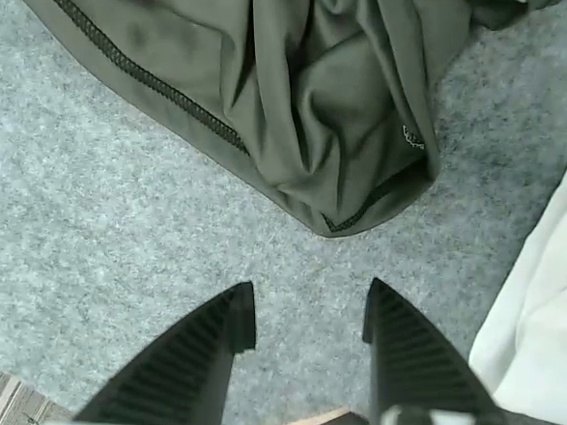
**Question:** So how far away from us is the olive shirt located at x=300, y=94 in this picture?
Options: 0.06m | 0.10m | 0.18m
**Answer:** 0.18m

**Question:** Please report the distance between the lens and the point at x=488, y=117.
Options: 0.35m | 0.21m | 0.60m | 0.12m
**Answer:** 0.21m

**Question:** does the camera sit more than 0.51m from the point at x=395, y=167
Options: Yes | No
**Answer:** No

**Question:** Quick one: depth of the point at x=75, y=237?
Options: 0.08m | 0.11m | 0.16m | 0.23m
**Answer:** 0.23m

